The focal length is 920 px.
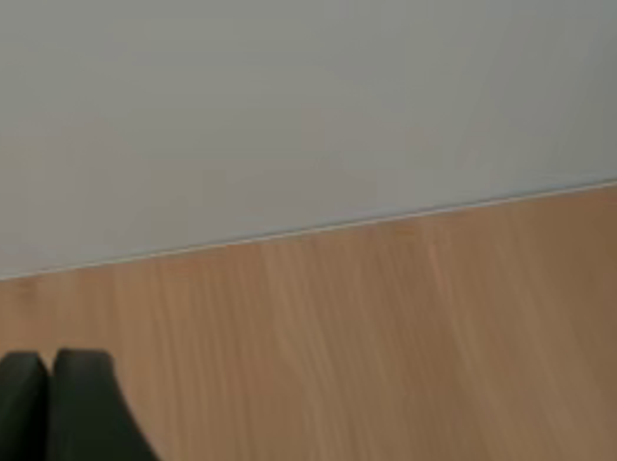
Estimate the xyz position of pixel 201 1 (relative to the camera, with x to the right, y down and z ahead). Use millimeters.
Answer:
(-44, -94, 364)

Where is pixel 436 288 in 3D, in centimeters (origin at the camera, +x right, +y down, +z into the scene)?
(6.2, 2.8, 47.9)

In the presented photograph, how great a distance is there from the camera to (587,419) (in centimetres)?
43.5

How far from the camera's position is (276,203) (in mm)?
482

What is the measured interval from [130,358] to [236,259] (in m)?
0.078

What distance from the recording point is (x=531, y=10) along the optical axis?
40.2cm

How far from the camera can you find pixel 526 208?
1.654ft

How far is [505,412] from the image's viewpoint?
0.438 meters

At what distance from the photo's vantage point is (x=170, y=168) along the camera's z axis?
17.50 inches

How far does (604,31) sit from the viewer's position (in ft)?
1.375

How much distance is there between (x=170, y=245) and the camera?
49.9cm

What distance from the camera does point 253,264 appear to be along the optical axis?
0.491m

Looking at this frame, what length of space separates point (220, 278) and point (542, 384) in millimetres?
163

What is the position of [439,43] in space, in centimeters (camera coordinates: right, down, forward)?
(5.6, -8.3, 40.8)
